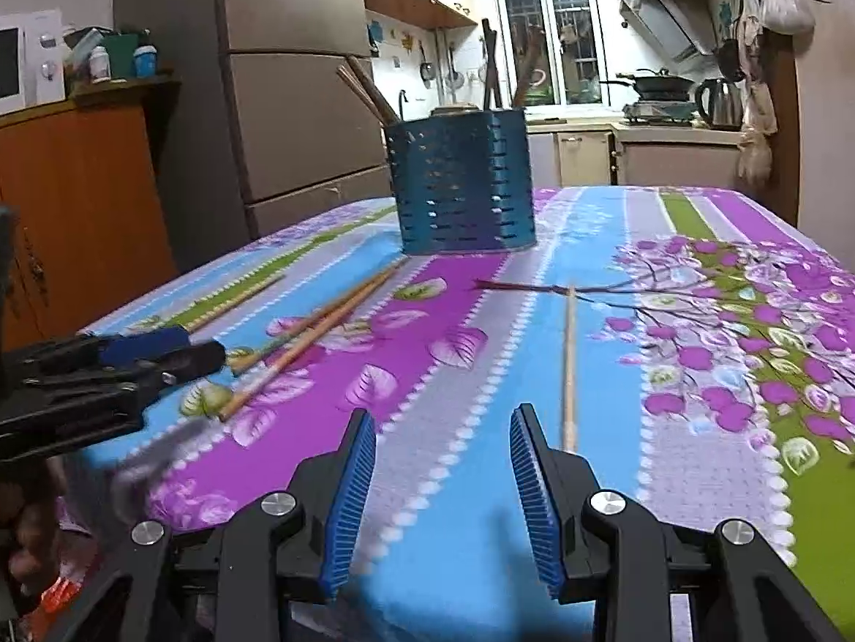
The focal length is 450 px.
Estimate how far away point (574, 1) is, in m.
2.792
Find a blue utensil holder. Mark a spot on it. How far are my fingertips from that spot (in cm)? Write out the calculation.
Where the fingertips would meet: pixel (443, 423), depth ≈ 12.9 cm
Blue utensil holder: pixel (460, 169), depth ≈ 41.8 cm
Ahead = object depth - fingertip depth = 41.8 - 12.9 = 28.9 cm
Right of the fingertips ≈ 1.9 cm
Down from the fingertips ≈ -16.0 cm
Distance = sqrt(ahead^2 + right^2 + down^2) = sqrt(28.9^2 + 1.9^2 + (-16.0)^2) = 33.1 cm
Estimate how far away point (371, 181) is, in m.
1.280
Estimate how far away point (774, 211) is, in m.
1.143
